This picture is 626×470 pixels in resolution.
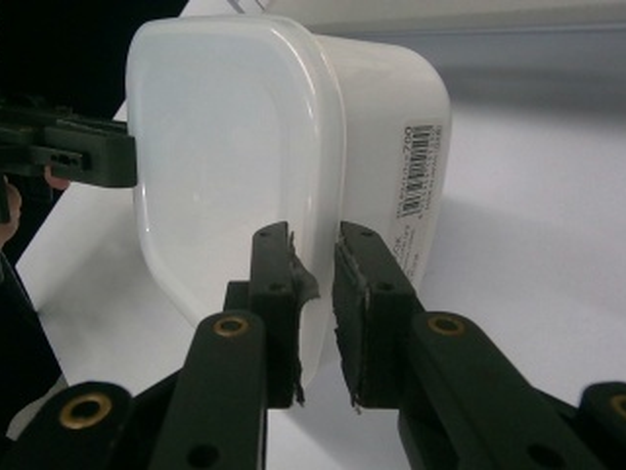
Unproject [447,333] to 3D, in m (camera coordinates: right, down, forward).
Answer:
(0.021, 0.016, 0.070)

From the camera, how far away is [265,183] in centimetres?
12.6

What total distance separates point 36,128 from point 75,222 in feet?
0.82

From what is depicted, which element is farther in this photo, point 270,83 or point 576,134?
point 576,134

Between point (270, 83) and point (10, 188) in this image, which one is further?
point (10, 188)

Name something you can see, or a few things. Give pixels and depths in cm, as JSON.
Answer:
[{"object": "container", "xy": [225, 147], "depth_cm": 14.6}]

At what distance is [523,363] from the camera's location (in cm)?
15.2

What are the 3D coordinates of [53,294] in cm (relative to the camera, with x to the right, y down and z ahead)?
(-23.7, 5.5, 36.9)

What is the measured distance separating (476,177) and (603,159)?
1.73 inches

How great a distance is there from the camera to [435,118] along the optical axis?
0.14 metres

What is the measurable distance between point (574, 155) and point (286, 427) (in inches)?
6.40

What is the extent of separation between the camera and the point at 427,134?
0.14m

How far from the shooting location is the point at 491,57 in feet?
0.69

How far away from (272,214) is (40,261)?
15.64 inches

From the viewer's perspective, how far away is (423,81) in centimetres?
13.7

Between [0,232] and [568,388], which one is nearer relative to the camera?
[568,388]

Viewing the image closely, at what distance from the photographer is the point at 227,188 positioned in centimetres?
15.2

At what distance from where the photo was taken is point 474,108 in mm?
204
